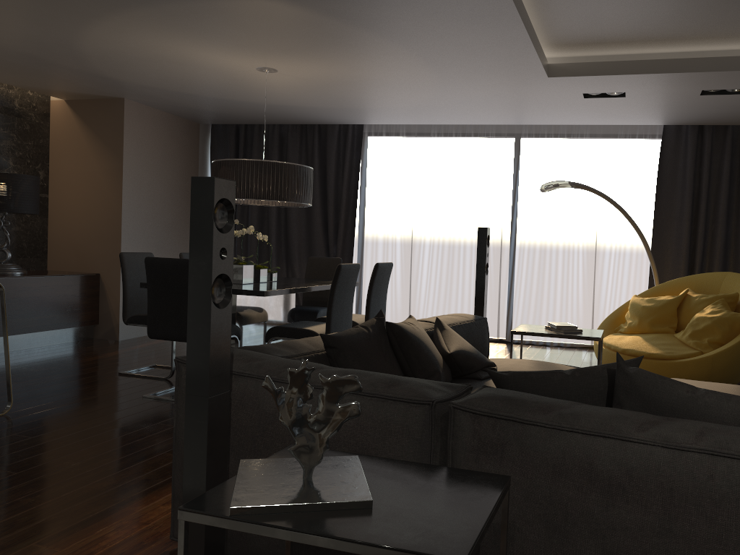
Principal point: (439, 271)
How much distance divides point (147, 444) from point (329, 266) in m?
3.10

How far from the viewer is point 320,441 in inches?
56.5

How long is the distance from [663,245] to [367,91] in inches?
140

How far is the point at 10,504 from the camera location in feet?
8.41

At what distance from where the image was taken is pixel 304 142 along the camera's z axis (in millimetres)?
7871

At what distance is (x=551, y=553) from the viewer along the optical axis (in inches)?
62.6

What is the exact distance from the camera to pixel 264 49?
465cm

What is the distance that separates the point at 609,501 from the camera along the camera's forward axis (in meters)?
1.54

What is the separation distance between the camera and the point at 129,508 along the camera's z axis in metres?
2.58

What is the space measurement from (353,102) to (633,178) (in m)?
3.28

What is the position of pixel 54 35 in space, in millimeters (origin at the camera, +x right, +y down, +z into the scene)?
(-2746, -1679, 4533)

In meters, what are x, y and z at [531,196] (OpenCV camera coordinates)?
(1.08, -0.89, 7.52)

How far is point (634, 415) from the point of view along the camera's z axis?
5.49 ft

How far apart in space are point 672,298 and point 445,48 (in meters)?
2.83

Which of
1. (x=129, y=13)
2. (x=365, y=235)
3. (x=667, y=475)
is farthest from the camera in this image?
(x=365, y=235)

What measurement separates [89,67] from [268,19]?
2.31 m

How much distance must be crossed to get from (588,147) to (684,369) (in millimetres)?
3433

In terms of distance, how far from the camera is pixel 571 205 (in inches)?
291

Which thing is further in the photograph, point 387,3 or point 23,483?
point 387,3

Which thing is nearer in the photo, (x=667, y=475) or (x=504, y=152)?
(x=667, y=475)

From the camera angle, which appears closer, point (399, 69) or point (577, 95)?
point (399, 69)

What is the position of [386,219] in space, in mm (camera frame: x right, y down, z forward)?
(-663, -641, 7864)

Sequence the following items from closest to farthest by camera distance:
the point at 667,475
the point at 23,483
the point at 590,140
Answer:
the point at 667,475 → the point at 23,483 → the point at 590,140
